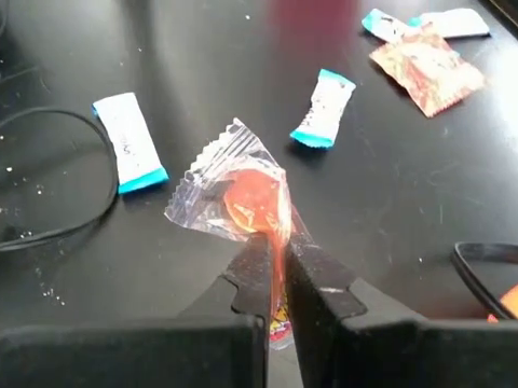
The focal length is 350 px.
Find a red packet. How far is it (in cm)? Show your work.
Pixel: (419, 59)
Endpoints: (401, 39), (459, 100)
Size in the image = sqrt((459 - 401)^2 + (100 - 39)^2) = 84 px
Physical size: about 8.0 cm
Distance = focal length * physical size / size in the image = 350 * 8.0 / 84 = 33.3 cm
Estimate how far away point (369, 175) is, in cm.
27.3
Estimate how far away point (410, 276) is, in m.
0.238
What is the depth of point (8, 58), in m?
0.284
